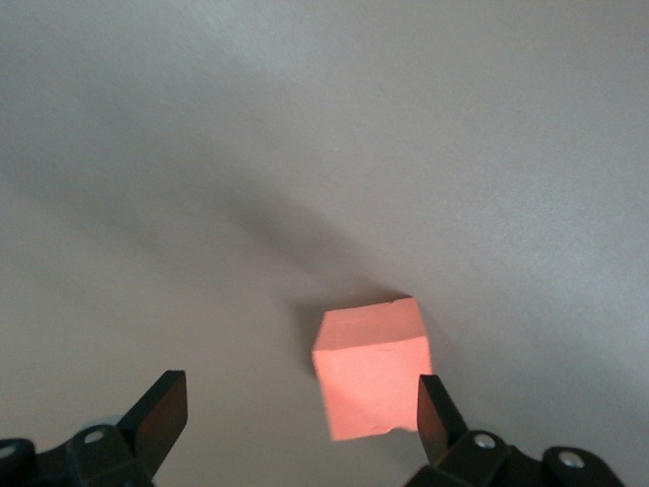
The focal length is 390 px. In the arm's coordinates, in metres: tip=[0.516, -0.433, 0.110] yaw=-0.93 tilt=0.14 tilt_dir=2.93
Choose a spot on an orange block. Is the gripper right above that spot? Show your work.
Orange block: pixel (370, 370)
Spot straight below the gripper: (326, 321)
Gap right in the picture ≈ 0.028 m
Gap up in the picture ≈ -0.017 m
Picture right, in the arm's axes = (cos(yaw), sin(yaw)) = (cos(-0.93), sin(-0.93)) = (0.598, -0.802)
Picture up, in the arm's axes = (-sin(yaw), cos(yaw)) = (0.802, 0.598)
Move = gap right × picture right + gap up × picture up = 0.028 × (0.598, -0.802) + (-0.017) × (0.802, 0.598) = (0.003, -0.033) m
New position = tip + move = (0.516, -0.433) + (0.003, -0.033) = (0.519, -0.466) m
Distance to move = √(0.003² + (-0.033)²) = 0.033 m
Lined up (within 0.02 m)? 0.033 ≥ 0.02, so no
